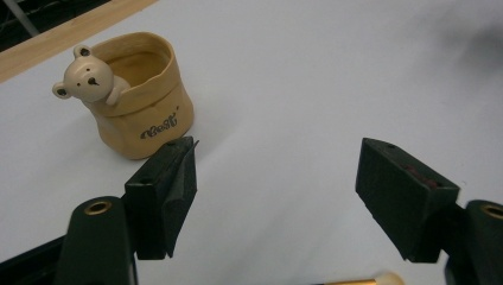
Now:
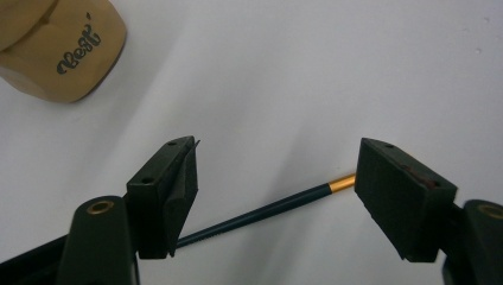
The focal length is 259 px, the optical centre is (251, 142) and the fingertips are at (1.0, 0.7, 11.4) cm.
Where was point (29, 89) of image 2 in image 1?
[113, 142]
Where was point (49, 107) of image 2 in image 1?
[115, 158]
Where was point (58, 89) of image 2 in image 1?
[132, 148]
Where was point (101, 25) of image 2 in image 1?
[181, 115]
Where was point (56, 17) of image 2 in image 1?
[160, 104]
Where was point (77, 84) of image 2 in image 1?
[146, 149]
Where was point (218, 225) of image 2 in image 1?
out of view
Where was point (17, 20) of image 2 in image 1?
[139, 101]
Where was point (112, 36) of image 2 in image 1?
[184, 123]
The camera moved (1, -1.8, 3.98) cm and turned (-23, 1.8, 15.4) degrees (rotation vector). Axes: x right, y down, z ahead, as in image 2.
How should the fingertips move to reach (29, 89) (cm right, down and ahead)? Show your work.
Match in image 1: (113, 142)
Lens distortion: small
Corrected for the turn = (113, 142) rotated by (23, -1.8, -15.4) degrees = (85, 75)
Disparity in x = 85 - 29 = 56 px
Pixels from centre = 85 - 251 = -166 px
Depth = (focal length · move right - pixels from centre · move ahead) / disparity = (259 · 1 - (-166) · 3.98) / 56 = (259 - (-660.68)) / 56 = 919.68 / 56 = 16.4 cm
Right of the camera ≈ -14.3 cm
Down from the camera ≈ -3.4 cm
From the fingertips = (right, down, depth) - fingertips = (-14.3, -3.4, 16.4) - (1.0, 0.7, 11.4) = (-15.3, -4.1, 5.0) cm
Between the fingers? no
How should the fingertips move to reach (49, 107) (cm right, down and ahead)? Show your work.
Match in image 1: (115, 158)
Lens distortion: small
Corrected for the turn = (115, 158) rotated by (23, -1.8, -15.4) degrees = (96, 91)
Disparity in x = 96 - 49 = 47 px
Pixels from centre = 96 - 251 = -155 px
Depth = (focal length · move right - pixels from centre · move ahead) / disparity = (259 · 1 - (-155) · 3.98) / 47 = (259 - (-616.9)) / 47 = 875.9 / 47 = 18.6 cm
Right of the camera ≈ -14.8 cm
Down from the camera ≈ -2.6 cm
From the fingertips = (right, down, depth) - fingertips = (-14.8, -2.6, 18.6) - (1.0, 0.7, 11.4) = (-15.8, -3.3, 7.2) cm
Between the fingers? no
